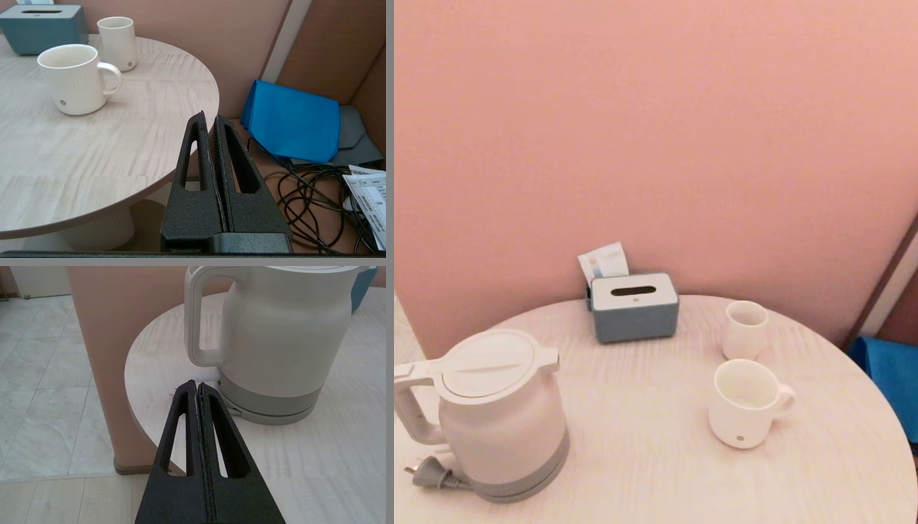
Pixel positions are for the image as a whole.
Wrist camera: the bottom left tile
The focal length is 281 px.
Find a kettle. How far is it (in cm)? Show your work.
Location: (283, 332)
Edges: (184, 336), (344, 336)
Size in pixels = 344 - 184 = 160 px
Actual size ≈ 17.3 cm
Distance from the camera = focal length × actual size / size in pixels = 281 × 17.3 / 160 = 30.4 cm
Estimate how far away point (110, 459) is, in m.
1.295
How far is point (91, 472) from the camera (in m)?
1.246
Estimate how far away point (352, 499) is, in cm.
28.3
